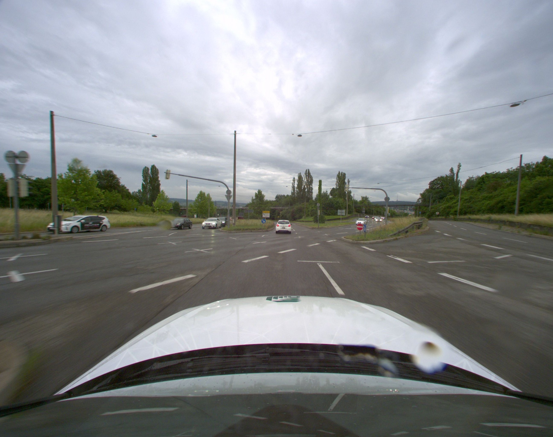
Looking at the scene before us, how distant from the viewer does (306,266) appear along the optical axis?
669 centimetres

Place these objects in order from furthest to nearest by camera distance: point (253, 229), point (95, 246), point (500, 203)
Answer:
point (500, 203) → point (253, 229) → point (95, 246)

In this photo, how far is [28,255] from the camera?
297 inches

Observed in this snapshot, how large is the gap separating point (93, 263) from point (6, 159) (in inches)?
365

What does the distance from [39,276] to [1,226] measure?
19.7 meters

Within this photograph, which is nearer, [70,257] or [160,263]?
[160,263]

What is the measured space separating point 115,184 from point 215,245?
76994 mm

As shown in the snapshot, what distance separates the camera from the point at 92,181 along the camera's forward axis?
27465mm

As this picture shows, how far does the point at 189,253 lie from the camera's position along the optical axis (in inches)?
349

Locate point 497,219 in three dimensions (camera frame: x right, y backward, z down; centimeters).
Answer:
(3908, -3730, 44)

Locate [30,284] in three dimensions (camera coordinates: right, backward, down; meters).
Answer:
(-5.44, -4.51, 1.45)

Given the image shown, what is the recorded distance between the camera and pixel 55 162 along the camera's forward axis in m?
19.6

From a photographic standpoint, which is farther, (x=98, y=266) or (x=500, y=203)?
(x=500, y=203)

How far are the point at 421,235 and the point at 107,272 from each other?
18361 mm

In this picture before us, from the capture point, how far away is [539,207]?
32.0m

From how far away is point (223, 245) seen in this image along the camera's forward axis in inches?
456

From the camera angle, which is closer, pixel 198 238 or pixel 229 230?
pixel 198 238

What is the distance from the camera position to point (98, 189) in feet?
91.6

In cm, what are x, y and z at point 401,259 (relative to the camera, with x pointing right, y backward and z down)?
(472, -804, 161)

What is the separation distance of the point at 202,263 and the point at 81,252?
5648 millimetres

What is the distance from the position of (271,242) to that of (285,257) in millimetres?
5581

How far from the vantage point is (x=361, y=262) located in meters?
7.31

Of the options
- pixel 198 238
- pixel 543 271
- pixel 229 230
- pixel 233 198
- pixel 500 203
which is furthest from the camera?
pixel 500 203
